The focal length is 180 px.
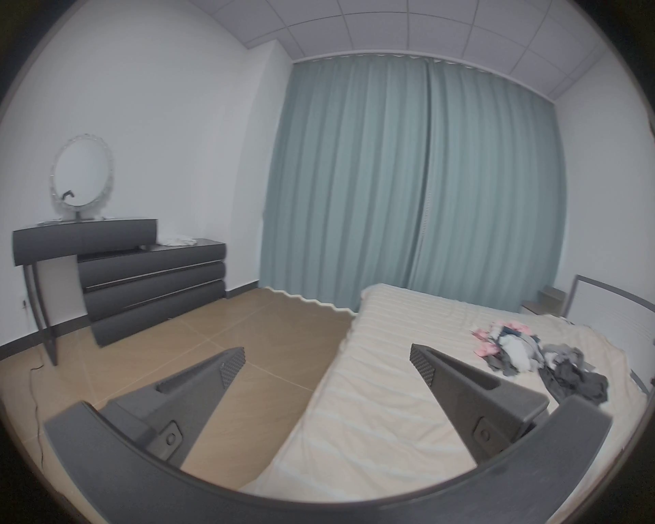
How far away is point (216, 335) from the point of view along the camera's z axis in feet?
3.585

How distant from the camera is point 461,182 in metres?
1.250

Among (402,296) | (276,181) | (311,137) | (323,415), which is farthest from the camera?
(276,181)

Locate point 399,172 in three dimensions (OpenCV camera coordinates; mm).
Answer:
(650, -797, 1413)

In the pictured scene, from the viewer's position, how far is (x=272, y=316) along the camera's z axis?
1516 millimetres

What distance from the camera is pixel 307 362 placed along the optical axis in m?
1.023

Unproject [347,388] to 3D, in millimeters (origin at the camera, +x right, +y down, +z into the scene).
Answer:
(54, 332, 404)

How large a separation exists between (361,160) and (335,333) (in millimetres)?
1565

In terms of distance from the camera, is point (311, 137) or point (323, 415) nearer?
point (323, 415)

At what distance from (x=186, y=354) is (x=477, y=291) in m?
2.363

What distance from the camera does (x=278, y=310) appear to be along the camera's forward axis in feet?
5.343

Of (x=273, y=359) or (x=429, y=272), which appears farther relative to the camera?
(x=429, y=272)

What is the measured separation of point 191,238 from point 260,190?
855 millimetres

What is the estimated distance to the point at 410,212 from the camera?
144.5 cm

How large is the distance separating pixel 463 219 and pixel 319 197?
1356 millimetres

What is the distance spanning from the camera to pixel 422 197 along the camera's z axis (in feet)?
4.552

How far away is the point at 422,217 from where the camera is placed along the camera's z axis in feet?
4.581

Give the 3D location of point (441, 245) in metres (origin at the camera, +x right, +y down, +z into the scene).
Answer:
(1.019, -0.147, 1.398)

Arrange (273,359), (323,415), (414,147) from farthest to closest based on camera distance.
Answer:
(414,147), (273,359), (323,415)

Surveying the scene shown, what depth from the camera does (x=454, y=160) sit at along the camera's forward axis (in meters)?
1.231

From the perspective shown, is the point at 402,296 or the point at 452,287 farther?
the point at 452,287

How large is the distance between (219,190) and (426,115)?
204.8 cm

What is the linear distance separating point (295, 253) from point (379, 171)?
1.165 m
